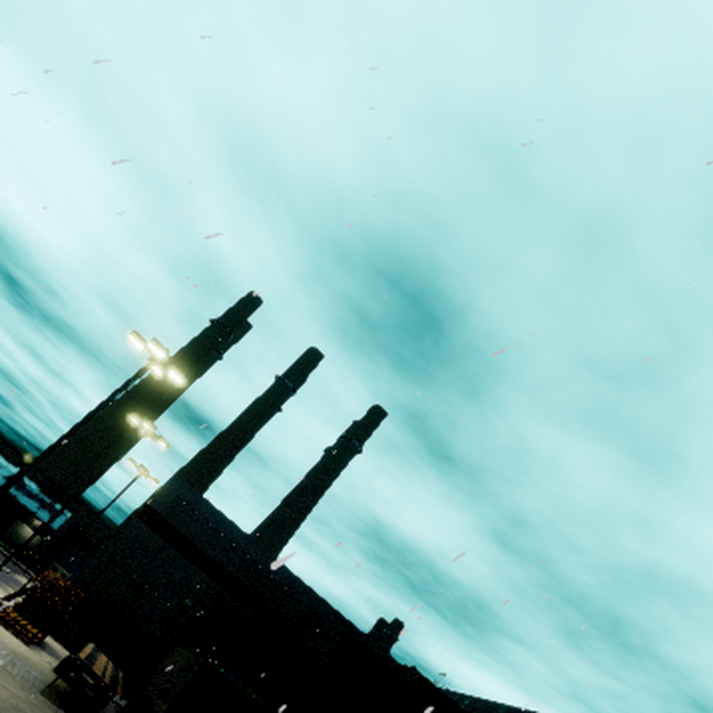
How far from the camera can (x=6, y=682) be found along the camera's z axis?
20589mm

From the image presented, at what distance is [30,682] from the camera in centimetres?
2315

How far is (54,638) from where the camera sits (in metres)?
39.0

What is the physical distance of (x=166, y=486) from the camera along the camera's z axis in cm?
4323

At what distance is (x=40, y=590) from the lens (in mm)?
32287

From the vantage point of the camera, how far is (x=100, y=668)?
2542 cm

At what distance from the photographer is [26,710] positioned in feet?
62.6

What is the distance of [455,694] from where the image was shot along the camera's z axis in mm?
38767
